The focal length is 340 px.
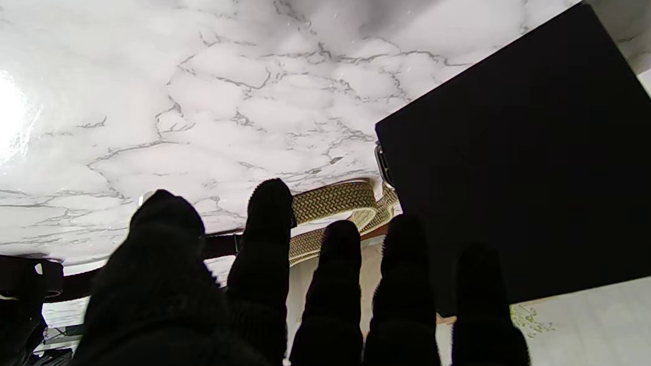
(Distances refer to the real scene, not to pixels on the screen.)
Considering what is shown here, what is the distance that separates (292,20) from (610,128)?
16.9 cm

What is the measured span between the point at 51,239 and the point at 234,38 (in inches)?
11.94

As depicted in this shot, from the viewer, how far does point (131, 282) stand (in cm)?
6.2

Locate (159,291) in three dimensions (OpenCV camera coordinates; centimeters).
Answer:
(-3.0, 2.0, 6.1)

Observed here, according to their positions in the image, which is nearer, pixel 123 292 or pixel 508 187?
pixel 123 292

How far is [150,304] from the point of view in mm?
59

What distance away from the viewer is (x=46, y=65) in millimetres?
146

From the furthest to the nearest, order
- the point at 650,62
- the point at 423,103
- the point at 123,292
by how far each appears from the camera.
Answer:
1. the point at 650,62
2. the point at 423,103
3. the point at 123,292

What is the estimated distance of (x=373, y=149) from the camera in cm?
30.4

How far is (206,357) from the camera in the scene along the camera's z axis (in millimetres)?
51

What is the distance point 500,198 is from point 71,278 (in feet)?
1.579

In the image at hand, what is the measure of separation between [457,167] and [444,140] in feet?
0.068

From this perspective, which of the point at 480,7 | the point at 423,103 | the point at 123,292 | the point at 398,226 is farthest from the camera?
the point at 423,103

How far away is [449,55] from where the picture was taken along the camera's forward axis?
20.7cm

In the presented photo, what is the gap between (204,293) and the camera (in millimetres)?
64

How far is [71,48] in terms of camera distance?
142mm

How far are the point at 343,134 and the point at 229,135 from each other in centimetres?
8.8

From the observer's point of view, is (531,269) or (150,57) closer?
(150,57)

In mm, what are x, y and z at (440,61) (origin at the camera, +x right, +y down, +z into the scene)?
(71, -75, 210)

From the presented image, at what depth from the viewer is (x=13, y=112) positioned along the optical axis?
166 mm

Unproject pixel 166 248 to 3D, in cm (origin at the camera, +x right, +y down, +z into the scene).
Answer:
(-3.2, 1.3, 6.8)

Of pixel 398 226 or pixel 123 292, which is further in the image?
pixel 398 226

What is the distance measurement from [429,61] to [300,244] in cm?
37.4
